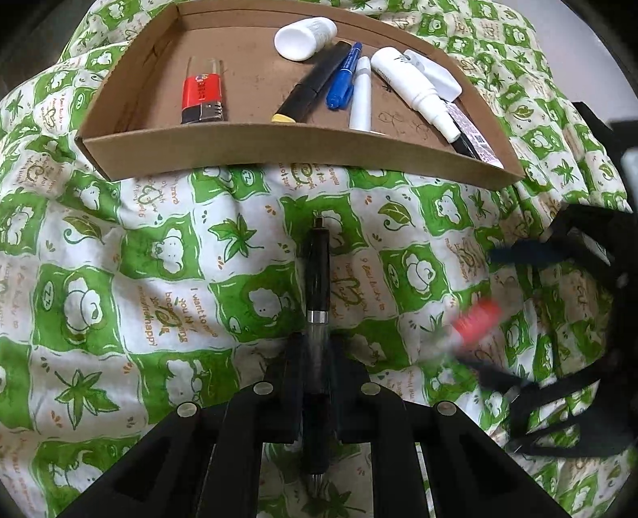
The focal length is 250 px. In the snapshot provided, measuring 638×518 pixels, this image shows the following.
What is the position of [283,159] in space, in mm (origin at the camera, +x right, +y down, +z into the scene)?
(-17, -50, 117)

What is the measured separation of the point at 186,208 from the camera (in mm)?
114

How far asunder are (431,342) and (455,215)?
0.092 m

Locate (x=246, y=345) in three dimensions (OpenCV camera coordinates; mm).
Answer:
(-33, 39, 103)

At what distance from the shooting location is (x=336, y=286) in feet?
0.403

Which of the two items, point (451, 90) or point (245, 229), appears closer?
point (245, 229)

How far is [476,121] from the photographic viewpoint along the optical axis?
0.617 feet

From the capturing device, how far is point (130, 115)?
0.092 meters

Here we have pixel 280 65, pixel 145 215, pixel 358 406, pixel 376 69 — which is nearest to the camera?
pixel 358 406

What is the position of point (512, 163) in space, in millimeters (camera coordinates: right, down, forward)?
(179, -91, 164)

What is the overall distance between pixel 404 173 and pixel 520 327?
0.155m

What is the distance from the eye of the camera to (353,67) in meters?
0.151

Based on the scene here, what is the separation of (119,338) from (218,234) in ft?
0.222

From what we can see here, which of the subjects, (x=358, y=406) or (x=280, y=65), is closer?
(x=358, y=406)

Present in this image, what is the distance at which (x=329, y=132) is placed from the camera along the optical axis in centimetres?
9.3

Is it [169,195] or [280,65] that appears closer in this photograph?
[169,195]

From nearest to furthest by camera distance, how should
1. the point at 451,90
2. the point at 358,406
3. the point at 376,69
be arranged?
the point at 358,406
the point at 376,69
the point at 451,90

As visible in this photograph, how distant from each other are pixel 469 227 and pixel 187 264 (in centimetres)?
18.5

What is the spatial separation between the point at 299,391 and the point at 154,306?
76mm

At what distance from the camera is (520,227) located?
6.55 inches

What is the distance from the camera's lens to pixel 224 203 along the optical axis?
0.116 m

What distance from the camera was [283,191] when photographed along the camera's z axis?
0.133 m

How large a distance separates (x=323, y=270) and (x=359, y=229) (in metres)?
0.036
